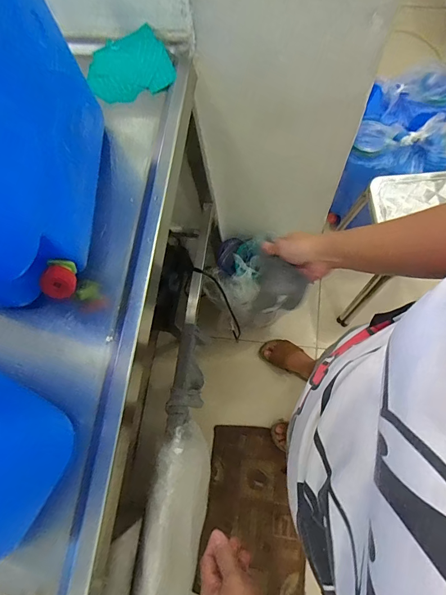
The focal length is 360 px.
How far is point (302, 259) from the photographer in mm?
548

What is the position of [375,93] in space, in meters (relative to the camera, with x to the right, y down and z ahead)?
(0.490, -0.649, 1.136)

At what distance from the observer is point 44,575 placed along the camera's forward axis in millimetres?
396

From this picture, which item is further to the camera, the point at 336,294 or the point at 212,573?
the point at 336,294

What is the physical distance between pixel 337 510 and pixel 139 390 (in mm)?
1096

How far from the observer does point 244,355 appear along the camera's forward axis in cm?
131.9

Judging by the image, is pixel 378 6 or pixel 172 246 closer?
pixel 378 6

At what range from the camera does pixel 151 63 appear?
59.6 centimetres

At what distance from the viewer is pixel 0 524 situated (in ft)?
1.25

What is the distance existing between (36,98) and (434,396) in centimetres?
41.5

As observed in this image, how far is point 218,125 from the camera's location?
2.434ft

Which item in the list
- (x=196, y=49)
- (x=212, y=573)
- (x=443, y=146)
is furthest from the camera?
(x=443, y=146)

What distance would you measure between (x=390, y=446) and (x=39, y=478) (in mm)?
416

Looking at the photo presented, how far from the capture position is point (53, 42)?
1.320 ft

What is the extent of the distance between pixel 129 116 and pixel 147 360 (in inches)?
36.10

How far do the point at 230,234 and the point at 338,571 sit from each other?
38.12 inches

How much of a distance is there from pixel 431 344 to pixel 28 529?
0.45 meters

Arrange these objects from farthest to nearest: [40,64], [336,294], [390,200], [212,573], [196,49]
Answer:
[336,294]
[390,200]
[196,49]
[212,573]
[40,64]

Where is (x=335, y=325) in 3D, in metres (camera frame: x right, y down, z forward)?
(0.420, 0.106, 1.313)

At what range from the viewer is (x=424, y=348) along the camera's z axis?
0.20 meters

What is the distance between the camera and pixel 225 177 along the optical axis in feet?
2.91

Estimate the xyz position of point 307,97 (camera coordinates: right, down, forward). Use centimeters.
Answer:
(15.2, -35.6, 64.2)
